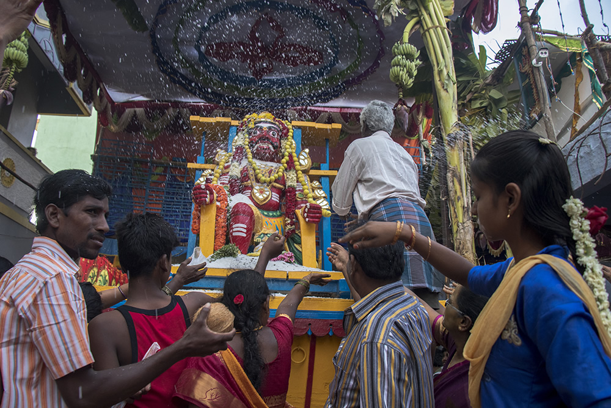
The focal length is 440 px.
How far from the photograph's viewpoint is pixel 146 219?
204 centimetres

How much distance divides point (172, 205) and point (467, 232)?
6.13 m

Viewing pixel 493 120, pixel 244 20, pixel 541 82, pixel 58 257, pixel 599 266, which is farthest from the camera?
pixel 493 120

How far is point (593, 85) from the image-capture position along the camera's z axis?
6121 millimetres

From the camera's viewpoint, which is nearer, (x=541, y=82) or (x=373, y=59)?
(x=541, y=82)

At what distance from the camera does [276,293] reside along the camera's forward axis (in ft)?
12.3

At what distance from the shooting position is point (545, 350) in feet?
3.33

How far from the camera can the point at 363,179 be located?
3.09m

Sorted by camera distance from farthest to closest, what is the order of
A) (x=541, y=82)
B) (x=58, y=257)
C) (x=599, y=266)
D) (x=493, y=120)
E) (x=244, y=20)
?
(x=493, y=120)
(x=244, y=20)
(x=541, y=82)
(x=58, y=257)
(x=599, y=266)

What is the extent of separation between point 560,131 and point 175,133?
267 inches

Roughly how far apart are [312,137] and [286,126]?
0.43m

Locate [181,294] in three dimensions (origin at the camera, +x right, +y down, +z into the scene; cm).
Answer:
(-100, 73, 352)

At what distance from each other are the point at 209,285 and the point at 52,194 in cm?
231

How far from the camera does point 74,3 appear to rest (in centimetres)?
615

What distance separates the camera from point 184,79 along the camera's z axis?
7449 millimetres

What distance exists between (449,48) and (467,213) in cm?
213

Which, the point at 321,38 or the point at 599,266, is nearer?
the point at 599,266

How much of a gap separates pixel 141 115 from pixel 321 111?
131 inches

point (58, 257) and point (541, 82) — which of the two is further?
point (541, 82)

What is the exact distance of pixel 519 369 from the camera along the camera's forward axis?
1101 mm

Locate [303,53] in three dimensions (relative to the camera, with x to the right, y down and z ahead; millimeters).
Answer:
(-25, -2414, 7004)

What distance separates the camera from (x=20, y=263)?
1433 millimetres

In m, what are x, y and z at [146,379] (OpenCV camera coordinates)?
(-0.50, 0.56, 1.38)
